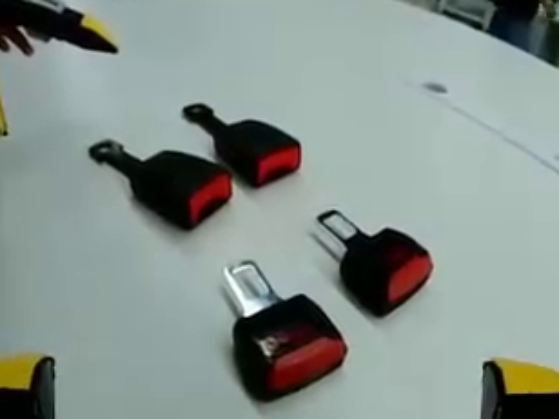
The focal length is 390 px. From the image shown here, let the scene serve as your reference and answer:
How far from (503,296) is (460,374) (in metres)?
0.081

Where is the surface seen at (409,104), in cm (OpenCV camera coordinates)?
(17.2, -13.5, 47.3)

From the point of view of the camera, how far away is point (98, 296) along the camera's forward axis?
0.228 m

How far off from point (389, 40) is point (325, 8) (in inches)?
9.99

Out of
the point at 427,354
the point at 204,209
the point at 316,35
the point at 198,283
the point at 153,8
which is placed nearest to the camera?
the point at 427,354

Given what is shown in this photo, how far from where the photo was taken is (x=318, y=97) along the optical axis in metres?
0.462

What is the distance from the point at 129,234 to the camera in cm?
27.1

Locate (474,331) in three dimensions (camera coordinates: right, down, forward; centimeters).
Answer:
(13.3, 8.5, 23.0)

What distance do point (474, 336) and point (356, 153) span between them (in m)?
0.211

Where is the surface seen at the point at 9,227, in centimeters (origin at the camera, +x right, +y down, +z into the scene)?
(-22.0, 1.9, 26.0)

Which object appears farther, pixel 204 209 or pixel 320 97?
pixel 320 97

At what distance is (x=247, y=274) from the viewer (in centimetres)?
25.4

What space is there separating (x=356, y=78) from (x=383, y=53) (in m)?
0.157

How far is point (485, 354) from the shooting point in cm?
21.7

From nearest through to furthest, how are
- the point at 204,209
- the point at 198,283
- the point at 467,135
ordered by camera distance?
the point at 198,283 < the point at 204,209 < the point at 467,135

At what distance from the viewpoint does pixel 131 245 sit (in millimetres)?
264

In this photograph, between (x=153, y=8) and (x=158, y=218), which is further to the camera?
(x=153, y=8)

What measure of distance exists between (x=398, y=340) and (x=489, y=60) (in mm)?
707

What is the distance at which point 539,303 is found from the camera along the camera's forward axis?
247 millimetres

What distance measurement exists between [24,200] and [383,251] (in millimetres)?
295

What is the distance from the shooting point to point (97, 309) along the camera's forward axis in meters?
0.222

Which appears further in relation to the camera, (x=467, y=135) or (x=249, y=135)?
(x=467, y=135)

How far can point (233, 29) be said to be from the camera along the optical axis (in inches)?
26.12
